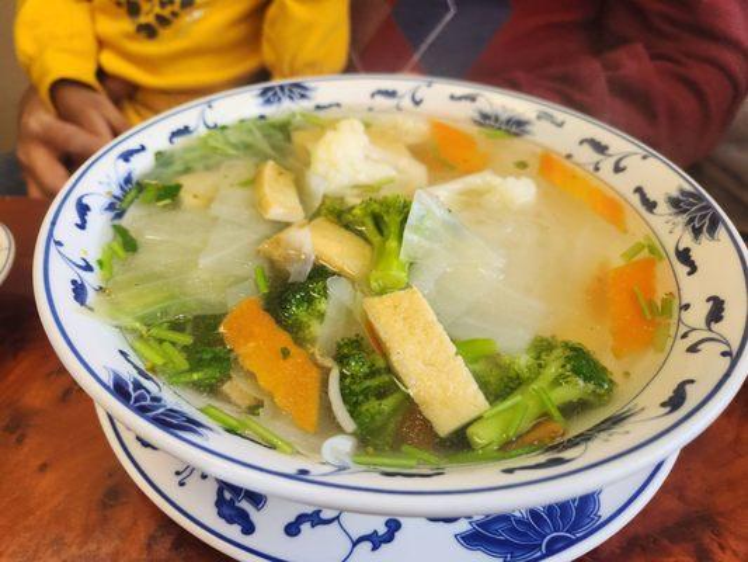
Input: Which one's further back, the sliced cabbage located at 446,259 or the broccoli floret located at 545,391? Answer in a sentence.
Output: Seen from the camera, of the sliced cabbage located at 446,259 and the broccoli floret located at 545,391 the further one is the sliced cabbage.
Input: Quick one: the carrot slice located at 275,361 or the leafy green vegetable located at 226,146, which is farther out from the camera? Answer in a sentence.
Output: Ranking the leafy green vegetable located at 226,146 and the carrot slice located at 275,361 by depth, the farther comes out as the leafy green vegetable.
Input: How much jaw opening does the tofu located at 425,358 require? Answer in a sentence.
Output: From the image, the width of the tofu located at 425,358 is estimated at 1.9 centimeters.
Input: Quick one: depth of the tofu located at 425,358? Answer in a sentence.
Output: The estimated depth of the tofu located at 425,358 from the camera is 29.0 centimeters.
